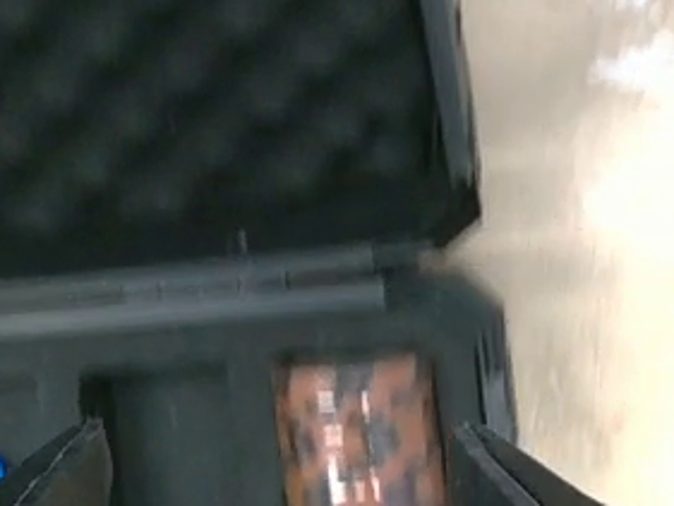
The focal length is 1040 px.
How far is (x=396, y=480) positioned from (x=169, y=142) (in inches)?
3.85

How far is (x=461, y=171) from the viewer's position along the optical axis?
0.231 meters

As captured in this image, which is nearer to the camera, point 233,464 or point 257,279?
point 257,279

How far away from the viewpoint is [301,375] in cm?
25.1

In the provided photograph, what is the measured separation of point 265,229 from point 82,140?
0.050m

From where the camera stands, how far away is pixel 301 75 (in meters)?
0.240

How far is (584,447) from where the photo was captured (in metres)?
0.306

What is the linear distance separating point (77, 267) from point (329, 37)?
0.091 metres

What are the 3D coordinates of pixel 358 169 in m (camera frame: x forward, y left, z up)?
(0.259, -0.005, 0.021)

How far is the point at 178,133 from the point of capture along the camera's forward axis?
0.253 metres

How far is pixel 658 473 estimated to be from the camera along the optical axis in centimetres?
30.3

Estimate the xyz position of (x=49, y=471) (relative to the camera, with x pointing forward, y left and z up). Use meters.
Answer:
(0.116, 0.032, -0.024)

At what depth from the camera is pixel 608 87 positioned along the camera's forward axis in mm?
297

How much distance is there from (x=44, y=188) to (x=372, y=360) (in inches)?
3.75

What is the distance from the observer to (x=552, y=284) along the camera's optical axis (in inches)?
11.95

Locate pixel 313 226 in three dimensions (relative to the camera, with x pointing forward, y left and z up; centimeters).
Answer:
(26.0, 0.6, 0.7)

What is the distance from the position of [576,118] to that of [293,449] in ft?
0.409

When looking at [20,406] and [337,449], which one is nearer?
[337,449]

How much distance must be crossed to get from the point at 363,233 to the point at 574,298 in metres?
0.080

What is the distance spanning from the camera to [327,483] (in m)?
0.249

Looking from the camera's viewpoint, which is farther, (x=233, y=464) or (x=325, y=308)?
(x=233, y=464)
